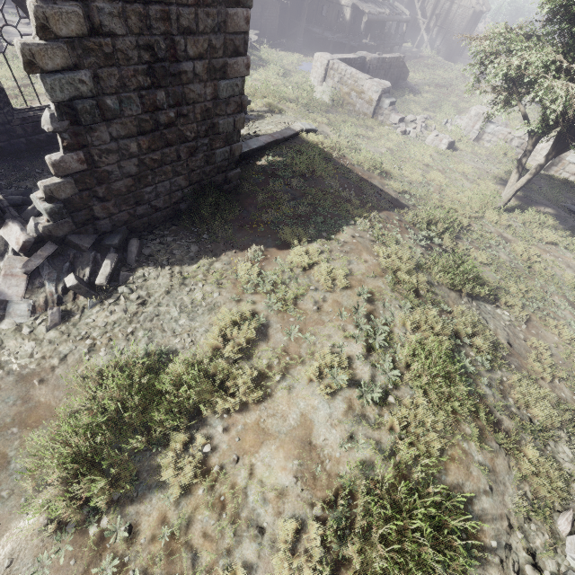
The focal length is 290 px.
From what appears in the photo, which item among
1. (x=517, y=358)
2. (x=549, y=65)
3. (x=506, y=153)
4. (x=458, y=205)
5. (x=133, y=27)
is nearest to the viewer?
(x=133, y=27)

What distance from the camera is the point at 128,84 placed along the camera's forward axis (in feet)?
17.5

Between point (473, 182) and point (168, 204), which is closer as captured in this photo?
point (168, 204)

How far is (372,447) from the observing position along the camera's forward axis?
4.08m

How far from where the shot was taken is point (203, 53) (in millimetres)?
6039

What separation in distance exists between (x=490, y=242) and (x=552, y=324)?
3.89 meters

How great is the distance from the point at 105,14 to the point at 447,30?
60580 mm

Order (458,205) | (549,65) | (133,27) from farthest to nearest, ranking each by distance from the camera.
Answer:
(458,205)
(549,65)
(133,27)

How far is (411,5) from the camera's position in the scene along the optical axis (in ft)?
152

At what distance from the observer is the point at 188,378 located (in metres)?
4.86

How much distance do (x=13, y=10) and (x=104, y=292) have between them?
24448 mm

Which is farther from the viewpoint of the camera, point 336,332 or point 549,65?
point 549,65

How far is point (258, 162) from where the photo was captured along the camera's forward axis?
1087 centimetres

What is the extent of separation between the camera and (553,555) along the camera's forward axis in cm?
390

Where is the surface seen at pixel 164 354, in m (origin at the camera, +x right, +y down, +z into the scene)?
(-2.37, 1.29, 5.55)

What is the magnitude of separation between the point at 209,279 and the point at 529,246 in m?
11.5

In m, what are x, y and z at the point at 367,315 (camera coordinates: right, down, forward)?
(1.66, 0.58, 5.92)

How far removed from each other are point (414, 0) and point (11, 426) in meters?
65.7

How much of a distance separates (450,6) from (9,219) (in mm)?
63334

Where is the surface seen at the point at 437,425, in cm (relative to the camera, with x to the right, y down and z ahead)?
(226, 208, 434)

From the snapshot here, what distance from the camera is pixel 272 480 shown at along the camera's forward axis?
4.06 m

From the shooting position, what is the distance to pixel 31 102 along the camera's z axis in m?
11.9

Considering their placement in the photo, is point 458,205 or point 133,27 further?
point 458,205
